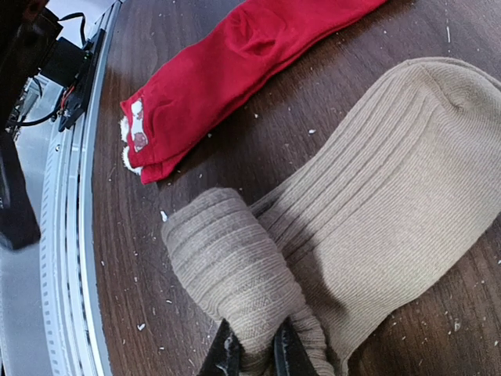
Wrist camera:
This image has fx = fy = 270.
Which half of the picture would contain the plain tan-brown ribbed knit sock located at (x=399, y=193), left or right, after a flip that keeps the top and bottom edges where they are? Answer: left
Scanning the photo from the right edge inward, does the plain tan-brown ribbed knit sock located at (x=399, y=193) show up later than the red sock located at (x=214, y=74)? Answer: no
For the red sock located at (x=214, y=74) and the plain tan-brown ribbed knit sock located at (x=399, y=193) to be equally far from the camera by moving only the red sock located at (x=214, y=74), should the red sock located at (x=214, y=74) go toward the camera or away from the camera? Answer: toward the camera
